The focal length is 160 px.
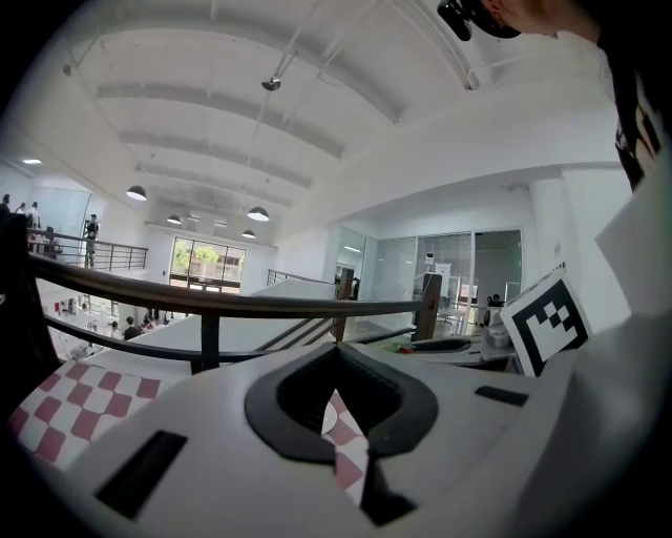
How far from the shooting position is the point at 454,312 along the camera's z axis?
8.496ft

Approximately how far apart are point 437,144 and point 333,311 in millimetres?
2068

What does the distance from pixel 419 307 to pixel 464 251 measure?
2428 mm

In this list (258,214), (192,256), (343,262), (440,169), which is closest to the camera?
(440,169)

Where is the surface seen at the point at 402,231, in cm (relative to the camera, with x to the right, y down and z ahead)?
(165.5, -89.8, 369.6)

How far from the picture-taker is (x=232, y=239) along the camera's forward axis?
5.537m

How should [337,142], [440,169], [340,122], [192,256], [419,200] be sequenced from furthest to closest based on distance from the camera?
1. [192,256]
2. [337,142]
3. [340,122]
4. [419,200]
5. [440,169]

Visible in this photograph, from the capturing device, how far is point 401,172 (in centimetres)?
172.8

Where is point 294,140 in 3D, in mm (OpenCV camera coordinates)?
(-839, -2614, 2677)

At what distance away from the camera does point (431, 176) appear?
140.3 centimetres

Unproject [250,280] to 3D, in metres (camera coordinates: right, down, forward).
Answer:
(-3.311, 0.470, 5.730)

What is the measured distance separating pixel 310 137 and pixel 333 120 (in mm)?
621

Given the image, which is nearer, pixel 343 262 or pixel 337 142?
pixel 337 142

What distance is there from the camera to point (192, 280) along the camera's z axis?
4986mm

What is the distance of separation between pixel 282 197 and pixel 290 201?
1.045 ft

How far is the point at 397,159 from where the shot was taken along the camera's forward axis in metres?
1.813

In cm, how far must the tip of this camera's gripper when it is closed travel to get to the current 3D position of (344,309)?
62.1

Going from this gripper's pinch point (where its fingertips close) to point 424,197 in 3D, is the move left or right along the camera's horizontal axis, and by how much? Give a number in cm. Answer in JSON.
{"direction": "right", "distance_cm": 101.8}

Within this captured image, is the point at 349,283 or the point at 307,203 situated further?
the point at 307,203

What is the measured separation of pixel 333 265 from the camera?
3.627m

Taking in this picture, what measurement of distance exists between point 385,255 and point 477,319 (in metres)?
4.282

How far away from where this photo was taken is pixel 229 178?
12.783 ft

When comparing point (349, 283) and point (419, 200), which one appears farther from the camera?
point (349, 283)

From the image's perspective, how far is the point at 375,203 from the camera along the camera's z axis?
2.044 m

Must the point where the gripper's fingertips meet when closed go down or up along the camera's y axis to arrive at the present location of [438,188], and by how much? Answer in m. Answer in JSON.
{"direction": "up", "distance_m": 0.874}

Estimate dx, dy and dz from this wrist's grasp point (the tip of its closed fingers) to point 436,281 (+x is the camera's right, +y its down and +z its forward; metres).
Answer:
(0.946, 0.071, 1.246)

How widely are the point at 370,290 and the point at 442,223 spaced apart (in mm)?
2474
